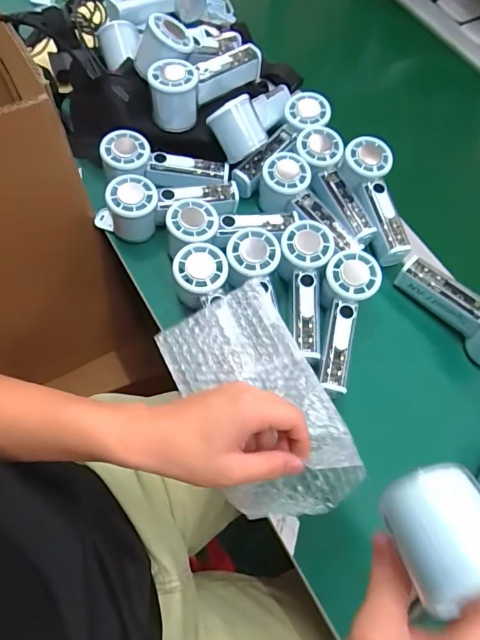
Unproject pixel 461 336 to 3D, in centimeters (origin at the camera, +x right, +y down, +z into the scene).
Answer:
(25.2, 1.9, 49.6)

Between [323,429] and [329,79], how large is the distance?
97.1 cm

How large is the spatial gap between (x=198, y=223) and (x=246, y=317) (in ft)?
0.402

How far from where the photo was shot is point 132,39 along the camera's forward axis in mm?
609

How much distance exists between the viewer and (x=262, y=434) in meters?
0.359

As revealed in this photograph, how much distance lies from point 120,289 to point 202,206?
33.5 centimetres

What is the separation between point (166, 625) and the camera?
393 mm

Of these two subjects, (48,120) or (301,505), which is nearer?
(301,505)

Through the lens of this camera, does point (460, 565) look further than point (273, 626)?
No

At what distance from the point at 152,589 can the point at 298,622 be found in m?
0.199

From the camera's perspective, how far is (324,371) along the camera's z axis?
43.6cm

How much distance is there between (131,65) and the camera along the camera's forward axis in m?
0.543

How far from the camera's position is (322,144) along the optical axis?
1.791ft

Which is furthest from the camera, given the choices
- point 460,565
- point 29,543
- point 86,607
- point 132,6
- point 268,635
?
point 132,6

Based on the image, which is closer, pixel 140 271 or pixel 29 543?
pixel 29 543

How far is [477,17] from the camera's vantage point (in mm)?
743

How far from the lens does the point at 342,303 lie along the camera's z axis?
0.457 m

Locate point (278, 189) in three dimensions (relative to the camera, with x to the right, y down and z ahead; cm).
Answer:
(4.5, -15.2, 50.6)

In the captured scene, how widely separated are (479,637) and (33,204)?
510 millimetres

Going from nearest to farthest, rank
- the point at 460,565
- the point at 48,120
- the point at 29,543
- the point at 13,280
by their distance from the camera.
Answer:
1. the point at 460,565
2. the point at 29,543
3. the point at 48,120
4. the point at 13,280

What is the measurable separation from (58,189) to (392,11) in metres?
0.738

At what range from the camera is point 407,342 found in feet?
1.771

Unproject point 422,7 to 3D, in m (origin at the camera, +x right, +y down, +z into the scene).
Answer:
(0.322, -0.549, 0.777)
